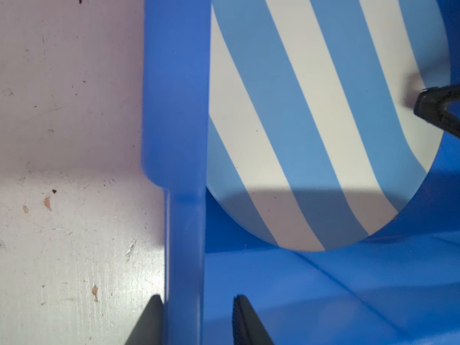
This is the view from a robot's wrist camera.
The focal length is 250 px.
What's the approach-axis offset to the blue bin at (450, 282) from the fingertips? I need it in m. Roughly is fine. Approximately 0.05 m.
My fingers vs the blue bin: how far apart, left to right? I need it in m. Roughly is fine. 0.16 m right, more or less.
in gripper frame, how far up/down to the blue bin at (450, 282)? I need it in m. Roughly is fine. Shift 0.04 m down.
